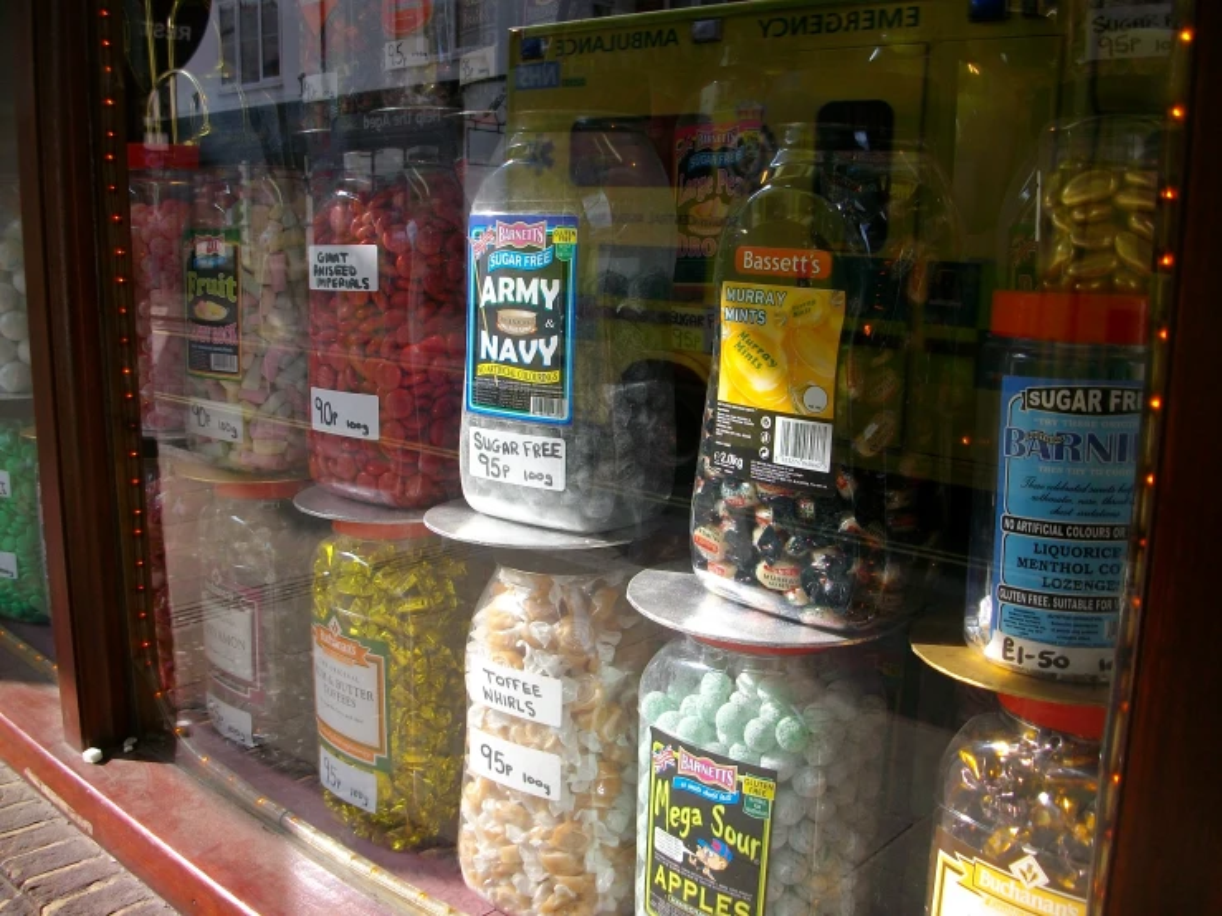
**I need to know which is nearer the camera, the candy jar lid near x=1070, y=318 or the handwritten price tag near x=518, y=458.**
Between the candy jar lid near x=1070, y=318 and the handwritten price tag near x=518, y=458, the one more in the foreground is the candy jar lid.

**Quick one: depth of the clear plastic candy jar near x=806, y=414? I need it in cm.**
Measured from the camera, the clear plastic candy jar near x=806, y=414 is 106.3 cm away.

**Is the camera closer to the spot at x=53, y=744 than to the spot at x=776, y=576?**
no

**Is the spot at x=688, y=35 nearer the camera than the spot at x=95, y=746, or is it the reverse?**
Of the spot at x=688, y=35 and the spot at x=95, y=746, the lower depth value goes to the spot at x=688, y=35.

